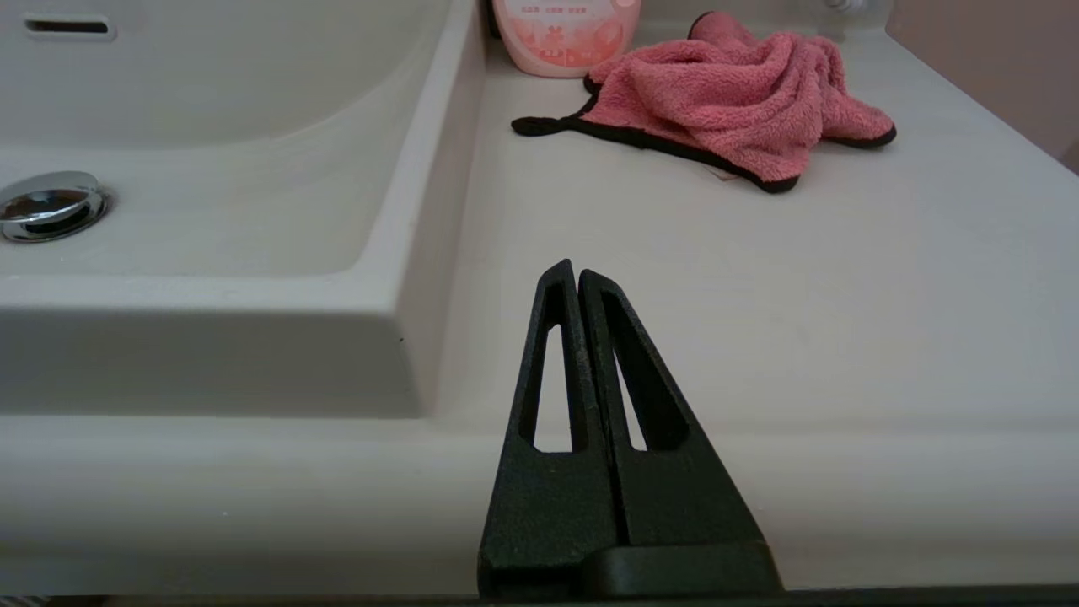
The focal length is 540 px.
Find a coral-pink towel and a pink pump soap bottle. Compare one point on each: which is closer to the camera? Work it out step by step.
Coral-pink towel: at (725, 99), depth ≈ 30.3 cm
Pink pump soap bottle: at (563, 34), depth ≈ 38.5 cm
Comparison: 30.3 < 38.5
Closer: coral-pink towel
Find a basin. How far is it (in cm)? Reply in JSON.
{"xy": [264, 119], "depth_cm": 41.5}
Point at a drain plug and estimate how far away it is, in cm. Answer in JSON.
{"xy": [54, 203], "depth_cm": 36.3}
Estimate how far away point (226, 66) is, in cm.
40.1
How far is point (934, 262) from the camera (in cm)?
26.4
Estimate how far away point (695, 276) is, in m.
0.255
